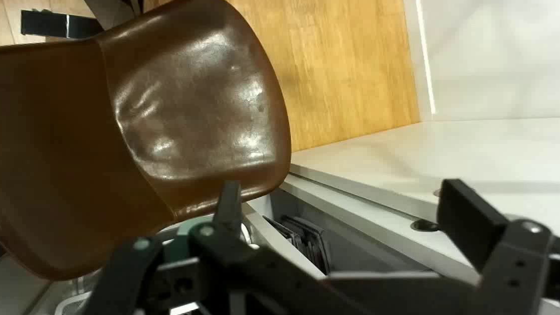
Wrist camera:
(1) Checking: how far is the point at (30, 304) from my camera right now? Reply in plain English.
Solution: The photo places the point at (30, 304) at a depth of 26.4 inches.
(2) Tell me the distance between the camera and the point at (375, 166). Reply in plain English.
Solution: Seen from the camera, the point at (375, 166) lies at a depth of 37.5 inches.
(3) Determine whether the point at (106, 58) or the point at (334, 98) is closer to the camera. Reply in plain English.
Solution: For the point at (106, 58) versus the point at (334, 98), closer to the camera is the point at (106, 58).
